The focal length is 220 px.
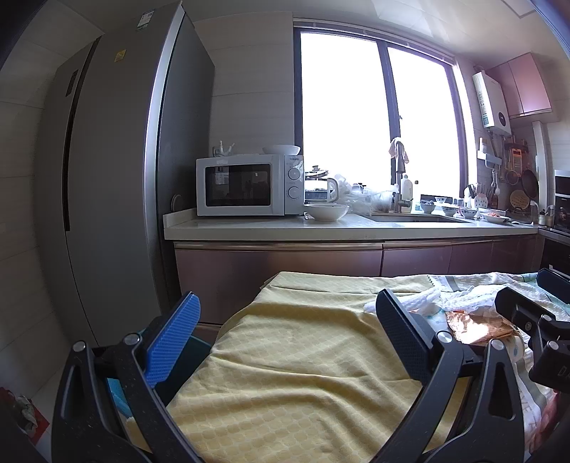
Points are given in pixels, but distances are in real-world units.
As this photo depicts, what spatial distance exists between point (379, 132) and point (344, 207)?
82.9cm

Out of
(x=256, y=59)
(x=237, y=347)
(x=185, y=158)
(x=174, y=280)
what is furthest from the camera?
(x=256, y=59)

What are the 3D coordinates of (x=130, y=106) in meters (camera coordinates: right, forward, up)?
(-0.523, 0.505, 0.414)

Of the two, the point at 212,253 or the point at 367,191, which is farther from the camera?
the point at 367,191

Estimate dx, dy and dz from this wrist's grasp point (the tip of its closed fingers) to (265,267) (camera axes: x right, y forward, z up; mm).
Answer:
(-69, 566, -83)

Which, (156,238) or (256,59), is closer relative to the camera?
(156,238)

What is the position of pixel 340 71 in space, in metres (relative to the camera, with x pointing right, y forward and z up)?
(0.368, 1.193, 1.096)

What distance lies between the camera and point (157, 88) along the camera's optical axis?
0.530 meters

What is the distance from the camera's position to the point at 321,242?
27.17 inches

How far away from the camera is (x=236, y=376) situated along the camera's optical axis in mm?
200

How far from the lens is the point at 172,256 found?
0.721 metres

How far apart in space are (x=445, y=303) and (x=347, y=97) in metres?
1.393

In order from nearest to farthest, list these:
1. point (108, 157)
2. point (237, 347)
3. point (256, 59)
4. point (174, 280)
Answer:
point (237, 347) → point (108, 157) → point (174, 280) → point (256, 59)

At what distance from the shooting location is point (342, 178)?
47.40 inches

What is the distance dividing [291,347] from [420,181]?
1.544m

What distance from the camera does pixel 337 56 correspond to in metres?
1.165

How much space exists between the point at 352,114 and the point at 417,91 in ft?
2.119

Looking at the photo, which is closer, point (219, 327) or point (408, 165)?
point (219, 327)

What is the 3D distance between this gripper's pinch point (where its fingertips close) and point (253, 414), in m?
0.144

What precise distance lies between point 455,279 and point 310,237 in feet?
1.458

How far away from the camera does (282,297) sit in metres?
0.398

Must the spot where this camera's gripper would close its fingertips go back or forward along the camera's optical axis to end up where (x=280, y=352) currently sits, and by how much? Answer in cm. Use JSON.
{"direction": "forward", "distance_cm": 11.9}

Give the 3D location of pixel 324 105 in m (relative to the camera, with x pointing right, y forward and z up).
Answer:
(0.237, 1.244, 0.805)

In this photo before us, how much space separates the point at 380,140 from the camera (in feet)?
4.217

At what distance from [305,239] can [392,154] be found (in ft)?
2.399

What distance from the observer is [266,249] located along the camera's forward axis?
0.686m

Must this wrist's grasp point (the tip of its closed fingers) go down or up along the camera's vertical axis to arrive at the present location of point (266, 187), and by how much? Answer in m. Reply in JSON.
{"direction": "up", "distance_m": 0.202}
